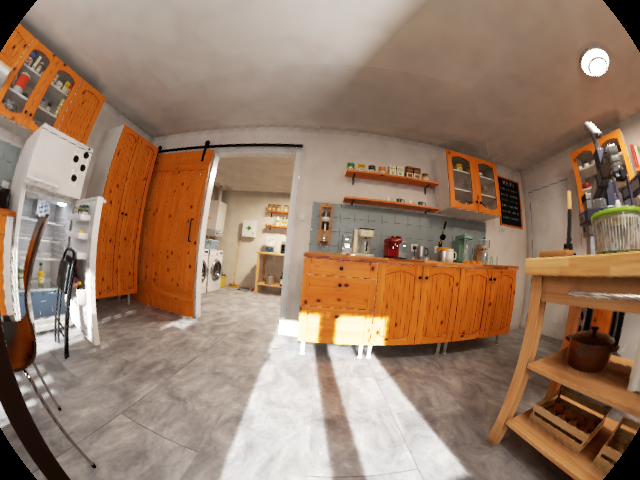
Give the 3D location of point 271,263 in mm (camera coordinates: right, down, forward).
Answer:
(-1156, 560, 5227)

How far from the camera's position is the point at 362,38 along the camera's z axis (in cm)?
112.3

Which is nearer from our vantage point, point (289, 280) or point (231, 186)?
point (289, 280)

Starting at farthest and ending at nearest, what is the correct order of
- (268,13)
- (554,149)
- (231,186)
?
(231,186), (554,149), (268,13)

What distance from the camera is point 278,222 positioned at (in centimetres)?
514.7

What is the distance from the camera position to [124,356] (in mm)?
1008

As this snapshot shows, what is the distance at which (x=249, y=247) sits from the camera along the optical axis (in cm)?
526.3

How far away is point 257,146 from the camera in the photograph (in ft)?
8.004

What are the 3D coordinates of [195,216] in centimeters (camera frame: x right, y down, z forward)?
(-146.4, -27.6, 234.2)

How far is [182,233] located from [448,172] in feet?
10.240

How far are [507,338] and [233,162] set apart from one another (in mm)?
4999

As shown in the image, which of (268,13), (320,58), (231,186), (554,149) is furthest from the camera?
(231,186)

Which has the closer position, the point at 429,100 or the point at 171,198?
the point at 429,100

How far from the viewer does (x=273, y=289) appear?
16.966 feet

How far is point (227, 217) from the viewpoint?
5334 millimetres

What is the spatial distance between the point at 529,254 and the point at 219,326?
4.261 metres

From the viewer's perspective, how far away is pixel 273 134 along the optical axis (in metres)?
2.479

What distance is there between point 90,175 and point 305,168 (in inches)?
104.75

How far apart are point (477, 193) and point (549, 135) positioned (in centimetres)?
131.0

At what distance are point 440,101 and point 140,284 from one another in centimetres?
406.3

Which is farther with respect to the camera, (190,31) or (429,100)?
(429,100)

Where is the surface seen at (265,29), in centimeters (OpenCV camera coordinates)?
(-39.1, -151.1, 106.4)

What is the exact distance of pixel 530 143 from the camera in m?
1.702
